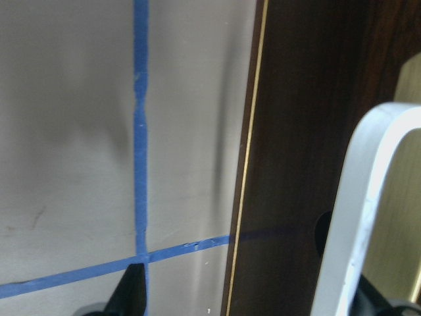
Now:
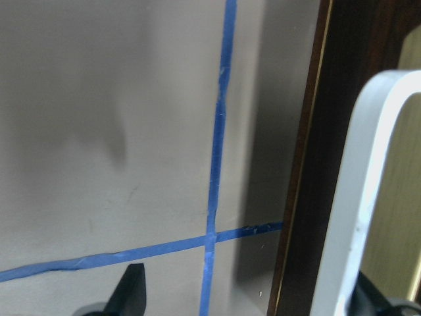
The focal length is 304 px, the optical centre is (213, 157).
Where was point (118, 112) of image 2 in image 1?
[6, 129]
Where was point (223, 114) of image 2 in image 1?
[143, 125]
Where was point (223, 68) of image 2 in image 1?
[139, 73]
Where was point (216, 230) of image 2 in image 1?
[148, 249]
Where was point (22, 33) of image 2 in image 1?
out of view
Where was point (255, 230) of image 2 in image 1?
[196, 246]
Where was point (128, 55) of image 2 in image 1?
[11, 64]
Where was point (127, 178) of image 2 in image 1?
[28, 202]
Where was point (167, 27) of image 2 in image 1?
[59, 30]
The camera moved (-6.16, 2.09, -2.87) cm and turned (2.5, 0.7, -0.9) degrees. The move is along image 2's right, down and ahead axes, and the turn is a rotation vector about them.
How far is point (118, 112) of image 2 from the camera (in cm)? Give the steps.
Match in image 1: (6, 129)
Lens distortion: small
With the camera's turn undone = (6, 129) rotated by (-2.5, -0.7, 0.9) degrees = (2, 139)
Shift in x = 2 - 118 = -116 px
Pixels from centre = 2 - 213 = -211 px
Depth = (focal length * move right - pixels from centre * move ahead) / shift = (304 * (-6.16) - (-211) * (-2.87)) / (-116) = (-1872.64 - 605.57) / (-116) = -2478.21 / (-116) = 21.4 cm
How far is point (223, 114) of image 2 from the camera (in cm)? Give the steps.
Match in image 1: (143, 125)
Lens distortion: small
With the camera's turn undone = (143, 125) rotated by (-2.5, -0.7, 0.9) degrees = (140, 137)
Shift in x = 140 - 223 = -83 px
Pixels from centre = 140 - 213 = -73 px
Depth = (focal length * move right - pixels from centre * move ahead) / shift = (304 * (-6.16) - (-73) * (-2.87)) / (-83) = (-1872.64 - 209.51) / (-83) = -2082.15 / (-83) = 25.1 cm
